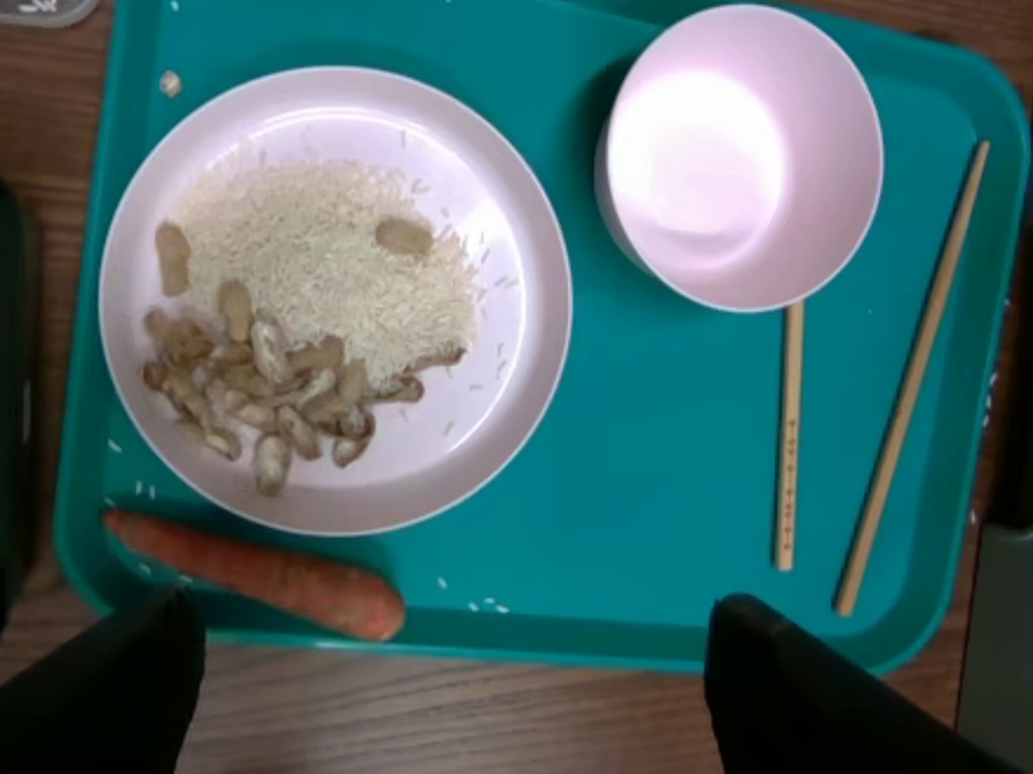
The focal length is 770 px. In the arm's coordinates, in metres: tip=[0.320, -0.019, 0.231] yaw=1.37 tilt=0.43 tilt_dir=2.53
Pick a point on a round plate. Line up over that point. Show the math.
Round plate: at (318, 113)
Where the gripper would land: (356, 403)
Gap right in the picture ≈ -0.015 m
Gap up in the picture ≈ 0.116 m
Picture right, in the arm's axes = (cos(yaw), sin(yaw)) = (cos(1.37), sin(1.37)) = (0.199, 0.980)
Picture up, in the arm's axes = (-sin(yaw), cos(yaw)) = (-0.980, 0.199)
Move = gap right × picture right + gap up × picture up = -0.015 × (0.199, 0.980) + 0.116 × (-0.980, 0.199) = (-0.117, 0.008) m
Target = tip + move = (0.320, -0.019) + (-0.117, 0.008) = (0.203, -0.011) m
Distance to move = √((-0.117)² + 0.008²) = 0.117 m
Lined up before the move (within 0.02 m)? 0.117 ≥ 0.02, so no
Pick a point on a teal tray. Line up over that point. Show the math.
Teal tray: at (604, 540)
Where the gripper would land: (356, 403)
Gap right in the picture ≈ 0.115 m
Gap up in the picture ≈ -0.066 m
Picture right, in the arm's axes = (cos(yaw), sin(yaw)) = (cos(1.37), sin(1.37)) = (0.199, 0.980)
Picture up, in the arm's axes = (-sin(yaw), cos(yaw)) = (-0.980, 0.199)
Move = gap right × picture right + gap up × picture up = 0.115 × (0.199, 0.980) + (-0.066) × (-0.980, 0.199) = (0.088, 0.100) m
Target = tip + move = (0.320, -0.019) + (0.088, 0.100) = (0.408, 0.081) m
Distance to move = √(0.088² + 0.100²) = 0.133 m
Lined up before the move (within 0.02 m)? 0.133 ≥ 0.02, so no
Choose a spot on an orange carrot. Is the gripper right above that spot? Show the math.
Orange carrot: at (332, 594)
Where the gripper would land: (356, 403)
Gap right in the picture ≈ -0.010 m
Gap up in the picture ≈ -0.076 m
Picture right, in the arm's axes = (cos(yaw), sin(yaw)) = (cos(1.37), sin(1.37)) = (0.199, 0.980)
Picture up, in the arm's axes = (-sin(yaw), cos(yaw)) = (-0.980, 0.199)
Move = gap right × picture right + gap up × picture up = -0.010 × (0.199, 0.980) + (-0.076) × (-0.980, 0.199) = (0.072, -0.025) m
Target = tip + move = (0.320, -0.019) + (0.072, -0.025) = (0.392, -0.044) m
Distance to move = √(0.072² + (-0.025)²) = 0.076 m
Lined up (within 0.02 m)? 0.076 ≥ 0.02, so no
